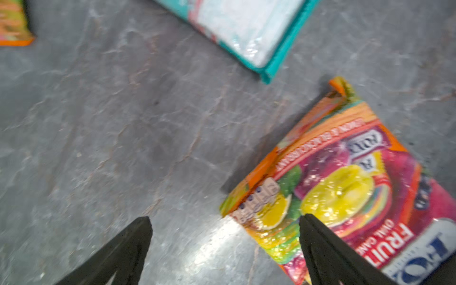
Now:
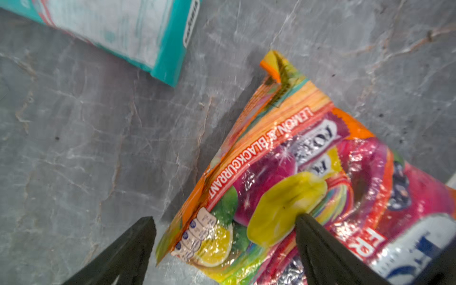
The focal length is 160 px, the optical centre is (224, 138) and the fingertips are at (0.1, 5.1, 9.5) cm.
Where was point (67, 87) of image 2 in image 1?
[176, 66]
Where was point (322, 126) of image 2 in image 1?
[370, 133]
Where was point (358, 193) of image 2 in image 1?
[394, 192]
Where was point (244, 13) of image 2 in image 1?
[322, 45]
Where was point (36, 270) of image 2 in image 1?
[101, 210]
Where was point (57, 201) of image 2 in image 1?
[139, 153]
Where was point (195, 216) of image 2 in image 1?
[261, 184]
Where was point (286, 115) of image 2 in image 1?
[345, 120]
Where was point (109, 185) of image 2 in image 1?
[186, 150]
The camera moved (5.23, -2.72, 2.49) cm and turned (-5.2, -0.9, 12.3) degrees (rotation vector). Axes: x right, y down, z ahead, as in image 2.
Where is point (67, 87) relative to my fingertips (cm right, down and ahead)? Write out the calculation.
Match in image 1: (176, 66)
Lens distortion: small
Corrected for the turn = (176, 66) rotated by (5.2, 0.9, -12.3) degrees = (160, 61)
Disparity in x = 160 - 67 = 93 px
Pixels from centre = 160 - 224 = -64 px
Depth = (focal length * move right - pixels from centre * move ahead) / disparity = (160 * 5.23 - (-64) * 2.49) / 93 = (836.8 - (-159.36)) / 93 = 996.16 / 93 = 10.7 cm
Right of the camera ~ -10.6 cm
Down from the camera ~ -3.1 cm
Offset = (right, down, depth) - fingertips = (-10.6, -3.1, 10.7) - (0.1, 5.1, 9.5) = (-10.7, -8.2, 1.2) cm
If I closed now, would that point be between the fingertips? no
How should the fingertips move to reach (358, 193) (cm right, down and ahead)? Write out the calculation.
Match in image 1: (394, 192)
Lens distortion: small
Corrected for the turn = (394, 192) rotated by (5.2, 0.9, -12.3) degrees = (403, 140)
Disparity in y = 140 - 193 = -53 px
Pixels from centre = 140 - 138 = 2 px
Depth = (focal length * move down - pixels from centre * move ahead) / disparity = (160 * (-2.72) - 2 * 2.49) / (-53) = (-435.2 - 4.98) / (-53) = -440.18 / (-53) = 8.3 cm
Right of the camera ~ 7.0 cm
Down from the camera ~ 2.7 cm
Offset = (right, down, depth) - fingertips = (7.0, 2.7, 8.3) - (0.1, 5.1, 9.5) = (6.9, -2.4, -1.2) cm
If I closed now, would that point be between the fingertips? no
